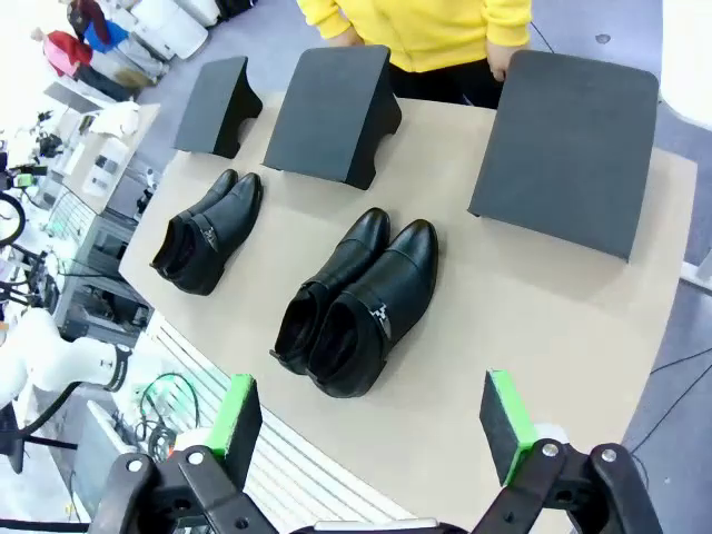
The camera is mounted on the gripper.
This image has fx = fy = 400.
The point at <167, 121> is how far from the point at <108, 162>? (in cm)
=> Somewhere around 181.0 cm.
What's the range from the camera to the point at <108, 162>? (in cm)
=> Its depth is about 159.7 cm.
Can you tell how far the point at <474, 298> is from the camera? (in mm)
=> Estimated at 523 mm.
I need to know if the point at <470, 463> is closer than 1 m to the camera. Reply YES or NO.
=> YES
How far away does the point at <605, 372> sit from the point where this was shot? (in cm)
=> Maybe 40.9 cm.
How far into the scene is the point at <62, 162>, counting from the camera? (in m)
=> Somewhere near 1.885 m.
